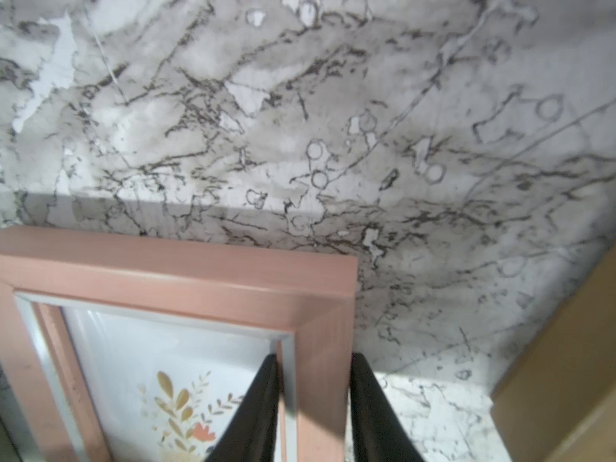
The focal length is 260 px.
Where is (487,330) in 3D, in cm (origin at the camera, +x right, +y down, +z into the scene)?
(6.1, 3.1, 8.6)

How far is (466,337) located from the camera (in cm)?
8.9

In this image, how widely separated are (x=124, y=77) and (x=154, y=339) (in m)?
0.089

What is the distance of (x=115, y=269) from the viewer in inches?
3.21

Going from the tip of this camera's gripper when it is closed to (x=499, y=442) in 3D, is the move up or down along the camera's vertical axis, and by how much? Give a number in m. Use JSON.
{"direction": "down", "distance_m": 0.028}

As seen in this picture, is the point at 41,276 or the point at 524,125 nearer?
the point at 524,125

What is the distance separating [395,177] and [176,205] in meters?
0.077

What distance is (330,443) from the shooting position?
92 mm

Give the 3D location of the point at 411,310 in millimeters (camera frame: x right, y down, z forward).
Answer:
(37, 26, 90)

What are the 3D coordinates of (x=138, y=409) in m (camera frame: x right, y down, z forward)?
(-0.078, 0.077, 0.124)

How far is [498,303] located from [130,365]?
14.4 centimetres

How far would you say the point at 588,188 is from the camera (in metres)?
0.067

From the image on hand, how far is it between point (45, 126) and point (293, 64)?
0.318 ft

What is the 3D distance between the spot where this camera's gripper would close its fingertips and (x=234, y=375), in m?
0.034

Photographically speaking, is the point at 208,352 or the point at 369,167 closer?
the point at 369,167

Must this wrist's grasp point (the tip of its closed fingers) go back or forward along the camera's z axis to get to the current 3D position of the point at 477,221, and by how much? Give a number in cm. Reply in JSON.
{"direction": "back", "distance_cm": 2.0}

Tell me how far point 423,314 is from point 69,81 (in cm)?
14.3

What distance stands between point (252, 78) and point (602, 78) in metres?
0.090

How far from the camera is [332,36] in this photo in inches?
2.72

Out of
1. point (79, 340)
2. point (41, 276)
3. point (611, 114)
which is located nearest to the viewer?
point (611, 114)

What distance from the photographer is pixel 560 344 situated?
76 mm

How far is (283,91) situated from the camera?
0.249 ft

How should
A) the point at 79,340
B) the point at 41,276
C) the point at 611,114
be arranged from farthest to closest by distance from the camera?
the point at 79,340, the point at 41,276, the point at 611,114

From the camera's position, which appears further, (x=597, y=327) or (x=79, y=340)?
(x=79, y=340)

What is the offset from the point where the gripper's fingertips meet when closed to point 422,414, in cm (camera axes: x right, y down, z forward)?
(4.2, 2.0, 0.7)

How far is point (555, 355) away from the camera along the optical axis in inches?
2.99

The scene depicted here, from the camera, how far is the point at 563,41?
5.9 cm
